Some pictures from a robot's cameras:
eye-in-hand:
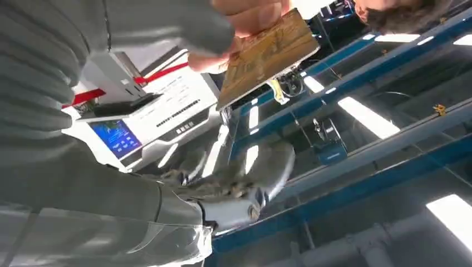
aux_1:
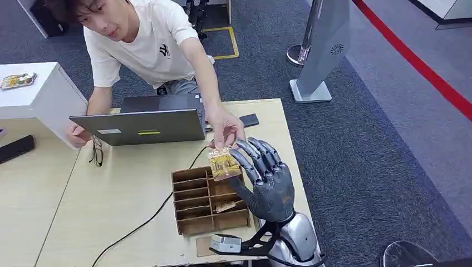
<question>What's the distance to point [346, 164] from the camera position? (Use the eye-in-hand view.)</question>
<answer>Approximately 2.49 m</answer>
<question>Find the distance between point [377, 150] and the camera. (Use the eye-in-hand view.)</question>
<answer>Approximately 2.42 m</answer>
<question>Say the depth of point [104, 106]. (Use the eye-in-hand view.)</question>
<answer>Approximately 1.39 m</answer>
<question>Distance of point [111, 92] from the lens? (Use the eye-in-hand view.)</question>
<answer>Approximately 1.35 m</answer>
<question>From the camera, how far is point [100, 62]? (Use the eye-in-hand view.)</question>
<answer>Approximately 1.32 m</answer>
